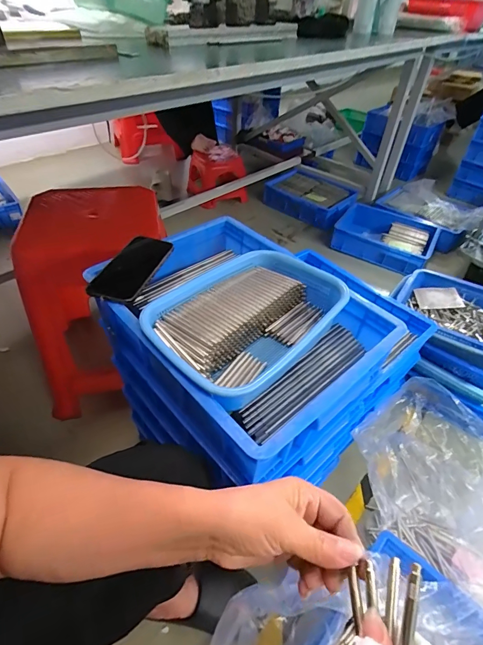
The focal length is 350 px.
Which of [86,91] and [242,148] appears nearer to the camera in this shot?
[86,91]

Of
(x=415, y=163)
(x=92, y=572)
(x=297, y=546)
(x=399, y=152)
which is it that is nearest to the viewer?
(x=297, y=546)

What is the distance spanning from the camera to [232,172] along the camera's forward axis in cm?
174.6

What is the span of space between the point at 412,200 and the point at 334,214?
46.1 cm

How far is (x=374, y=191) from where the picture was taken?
1.688 metres

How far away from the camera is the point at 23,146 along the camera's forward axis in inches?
68.41

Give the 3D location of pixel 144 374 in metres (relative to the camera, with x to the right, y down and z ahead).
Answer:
(-0.149, 0.080, 0.541)

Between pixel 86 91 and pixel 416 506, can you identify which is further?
pixel 416 506

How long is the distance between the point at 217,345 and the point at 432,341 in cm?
64.3

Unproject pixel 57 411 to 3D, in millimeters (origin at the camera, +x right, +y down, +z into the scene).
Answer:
(-460, 222, 881)

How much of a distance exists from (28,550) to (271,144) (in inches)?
85.53

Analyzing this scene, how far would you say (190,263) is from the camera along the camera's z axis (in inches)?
26.98

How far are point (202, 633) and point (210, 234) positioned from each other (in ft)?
2.395

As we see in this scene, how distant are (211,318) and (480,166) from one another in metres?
2.023

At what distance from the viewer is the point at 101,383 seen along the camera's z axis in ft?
2.797

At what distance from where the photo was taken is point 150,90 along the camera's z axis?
538 millimetres

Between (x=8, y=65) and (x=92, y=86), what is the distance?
0.160 m

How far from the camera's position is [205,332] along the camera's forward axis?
489 mm

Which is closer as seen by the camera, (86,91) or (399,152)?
(86,91)

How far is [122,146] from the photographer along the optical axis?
83.07 inches

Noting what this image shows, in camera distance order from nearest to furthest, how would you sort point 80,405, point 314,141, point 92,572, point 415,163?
1. point 92,572
2. point 80,405
3. point 415,163
4. point 314,141

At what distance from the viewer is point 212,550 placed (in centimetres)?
27.8

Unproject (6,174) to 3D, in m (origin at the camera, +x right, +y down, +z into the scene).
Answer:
(-1.285, -0.809, 1.920)
